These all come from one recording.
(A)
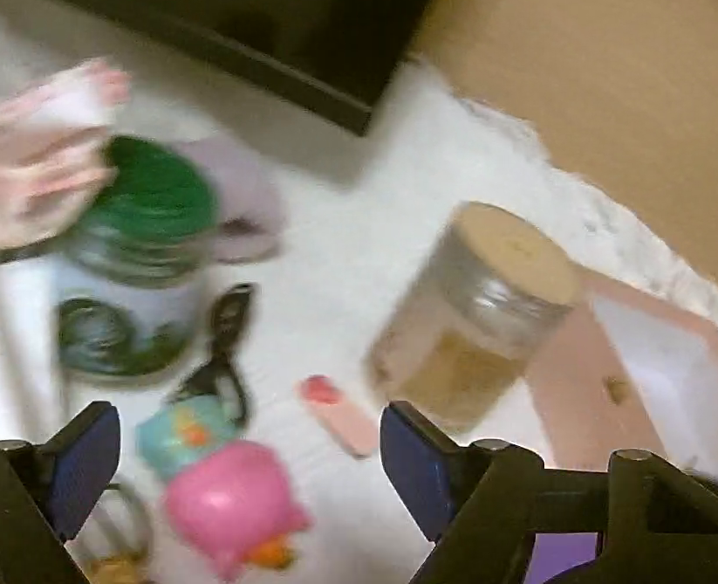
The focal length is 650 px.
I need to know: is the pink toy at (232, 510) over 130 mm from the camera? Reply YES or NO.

YES

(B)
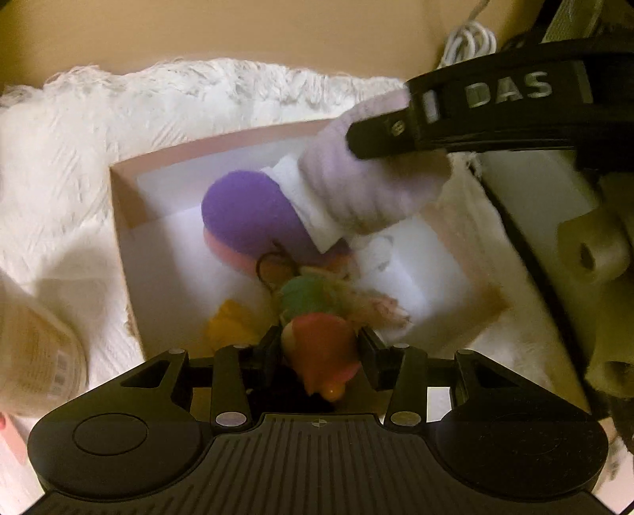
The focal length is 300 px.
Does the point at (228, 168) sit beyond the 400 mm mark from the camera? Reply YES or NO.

NO

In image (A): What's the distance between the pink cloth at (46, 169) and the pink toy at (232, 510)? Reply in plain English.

The distance separating the pink cloth at (46, 169) and the pink toy at (232, 510) is roughly 133 mm.

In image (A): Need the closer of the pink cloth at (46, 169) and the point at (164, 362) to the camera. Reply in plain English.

Comparing how far the pink cloth at (46, 169) and the point at (164, 362) are from the camera, the nearer is the pink cloth at (46, 169).

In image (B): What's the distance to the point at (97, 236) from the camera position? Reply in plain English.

Seen from the camera, the point at (97, 236) lies at a depth of 186 mm.

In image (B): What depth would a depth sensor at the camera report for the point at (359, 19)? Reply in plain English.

The camera sees the point at (359, 19) at a depth of 212 mm.

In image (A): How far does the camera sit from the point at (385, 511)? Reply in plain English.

The range from the camera to the point at (385, 511) is 281 mm.

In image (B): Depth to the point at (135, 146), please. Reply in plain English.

The z-distance from the camera to the point at (135, 146) is 186 mm.

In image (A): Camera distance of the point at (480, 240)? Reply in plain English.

From where the picture was taken, the point at (480, 240) is about 289 mm away.

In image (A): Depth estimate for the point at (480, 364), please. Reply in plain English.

The point at (480, 364) appears at a camera distance of 303 mm.

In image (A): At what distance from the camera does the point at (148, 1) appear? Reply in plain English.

Relative to the camera, the point at (148, 1) sits at a depth of 328 mm.

